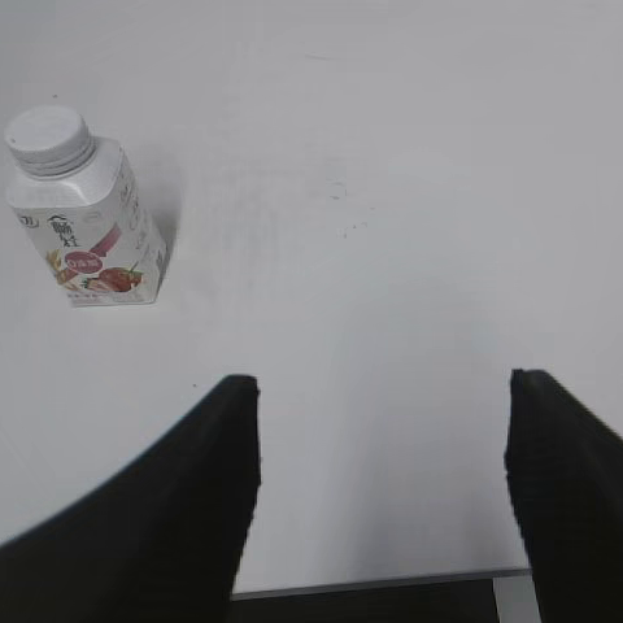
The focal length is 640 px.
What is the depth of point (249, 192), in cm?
49.0
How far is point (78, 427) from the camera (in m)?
0.374
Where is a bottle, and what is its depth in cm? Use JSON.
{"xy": [87, 227], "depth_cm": 36.1}
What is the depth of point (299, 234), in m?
0.466
